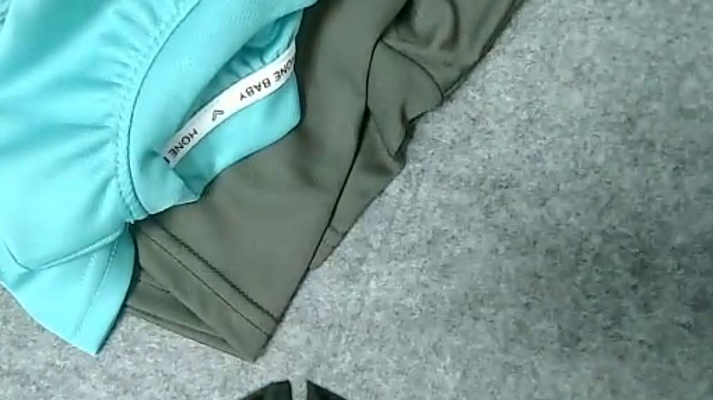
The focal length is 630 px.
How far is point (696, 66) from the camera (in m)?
0.23
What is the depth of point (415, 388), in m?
0.24
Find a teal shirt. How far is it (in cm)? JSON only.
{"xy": [94, 63], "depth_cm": 21.1}
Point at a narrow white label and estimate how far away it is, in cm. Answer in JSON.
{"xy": [270, 77], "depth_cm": 22.7}
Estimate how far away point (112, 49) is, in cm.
20.9
